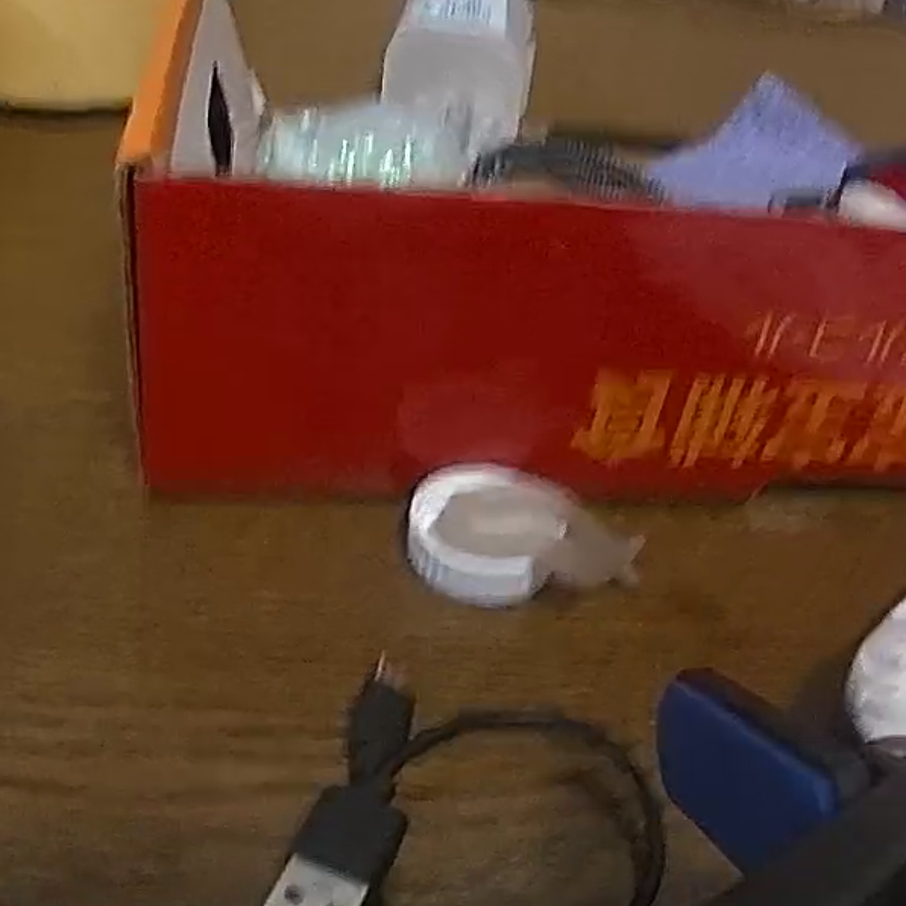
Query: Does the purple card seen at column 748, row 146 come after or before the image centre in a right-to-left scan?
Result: Before
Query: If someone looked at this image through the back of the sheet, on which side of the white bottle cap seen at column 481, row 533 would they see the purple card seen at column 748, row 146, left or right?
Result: Left
